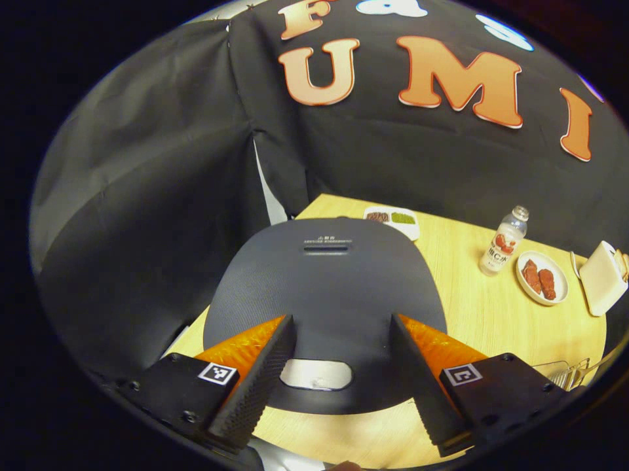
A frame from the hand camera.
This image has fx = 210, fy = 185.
### I'm checking: the bottle @ [502, 243] further than 70 cm from the camera? Return a boolean.
False

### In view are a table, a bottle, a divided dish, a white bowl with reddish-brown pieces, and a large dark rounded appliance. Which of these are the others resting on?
Table

### What is the depth value of pixel [360, 154], in cm? Just the number.
67.8

### Which object lies further away from the lens, pixel [354, 127] or the silver button @ [316, 374]?
pixel [354, 127]

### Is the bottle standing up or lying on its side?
Standing upright

### When you look at this picture and think about how far things are from the camera, which would you say is nearer, pixel [412, 174] or the closed rice cooker @ [327, 288]?
closed rice cooker @ [327, 288]

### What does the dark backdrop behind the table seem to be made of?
It seems to be made of black fabric.

